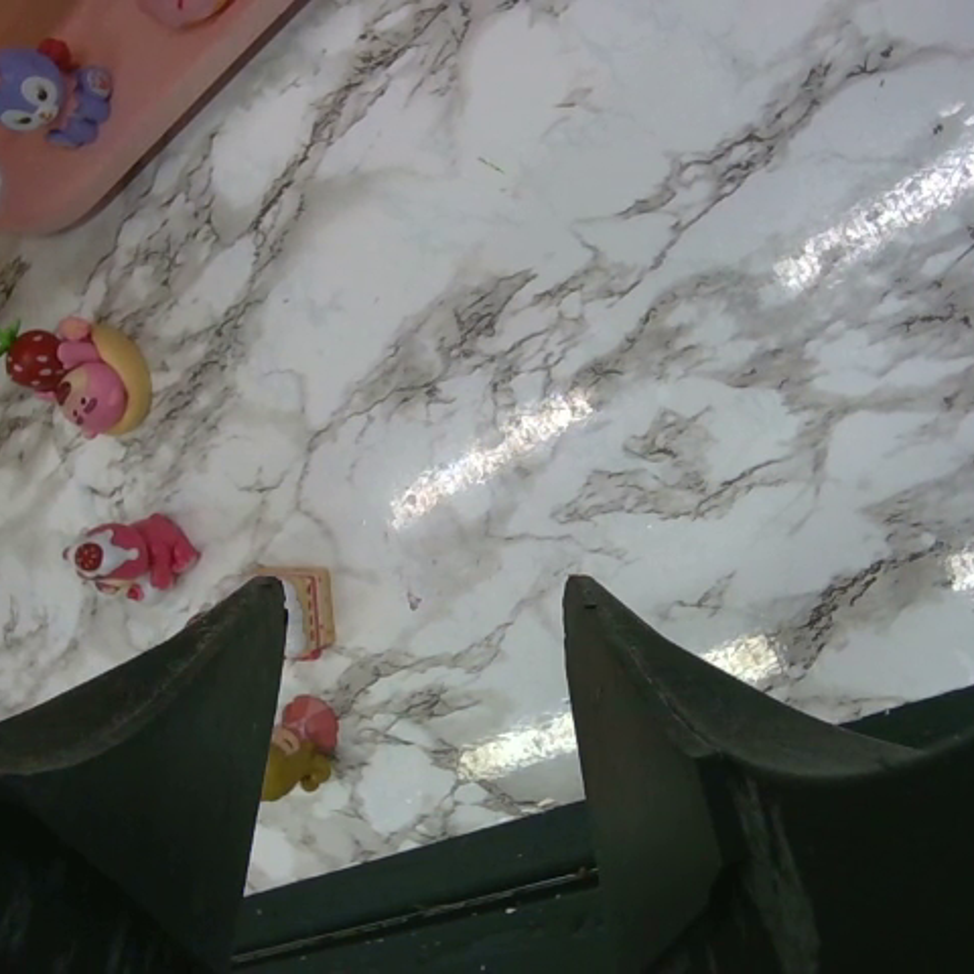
> Align with the purple bunny-like figurine located at x=31, y=90: left or right?
[1] right [2] left
[2]
> If the hand keeps moving straight where it points, how far until the fingertips are level with the purple bunny-like figurine located at x=31, y=90?
[1] 17.3cm [2] 41.9cm [3] 27.0cm
[3]
> Should you shift left or right to be lined up with the pink strawberry-topped plastic figurine located at x=134, y=559?
[1] left [2] right
[1]
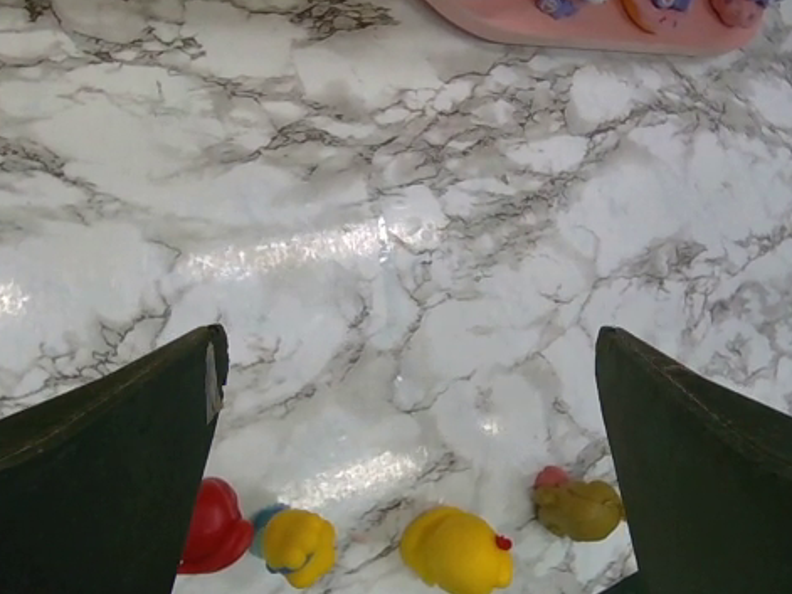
> Align with the yellow toy located at x=453, y=549: left or right?
[1] right [2] left
[1]
> If the hand keeps moving straight where it points, how far until the fingertips are level with the yellow toy located at x=453, y=549?
1.6cm
> Should you shift left or right to be lined up with the red toy located at x=221, y=535?
[1] left [2] right
[1]
